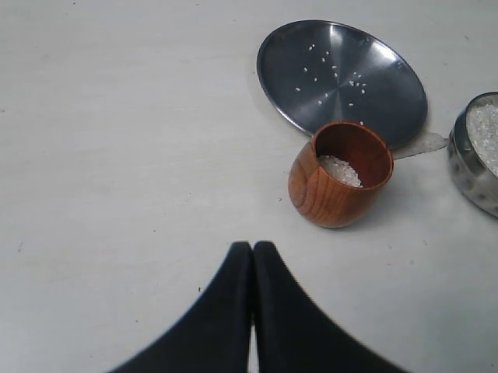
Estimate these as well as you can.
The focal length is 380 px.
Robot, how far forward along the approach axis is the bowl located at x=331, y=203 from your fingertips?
17.1 centimetres.
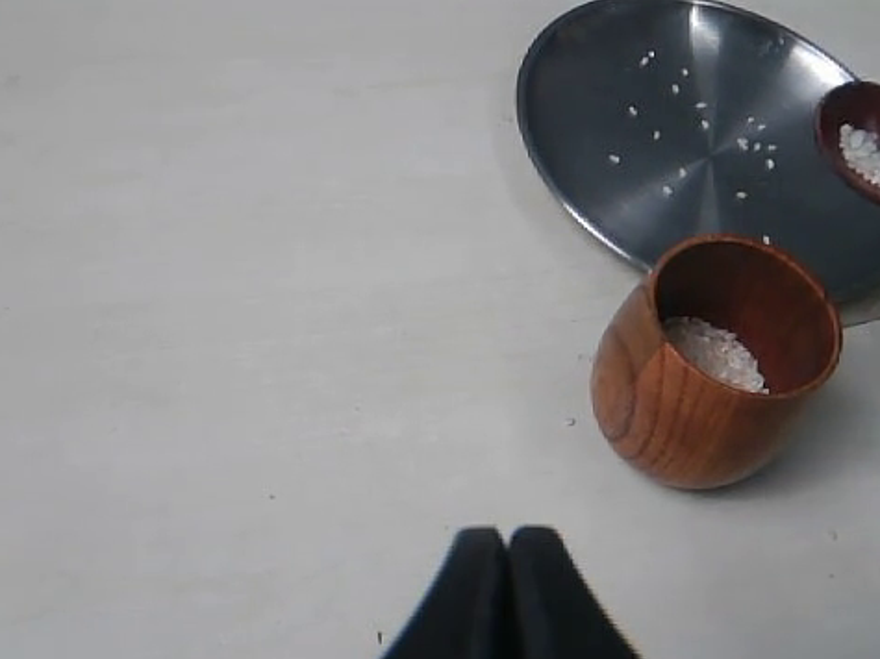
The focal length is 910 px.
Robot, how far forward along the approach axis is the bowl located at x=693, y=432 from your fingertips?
17.1 centimetres.
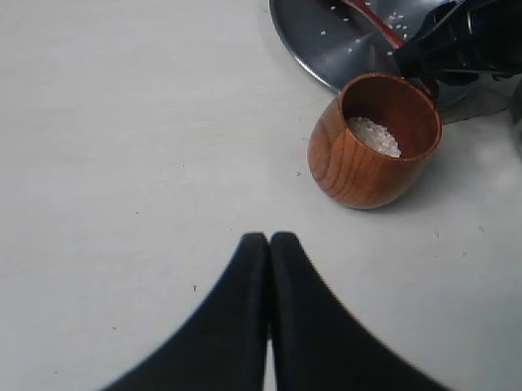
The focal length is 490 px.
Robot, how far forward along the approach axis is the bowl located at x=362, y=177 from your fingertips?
17.1 centimetres.
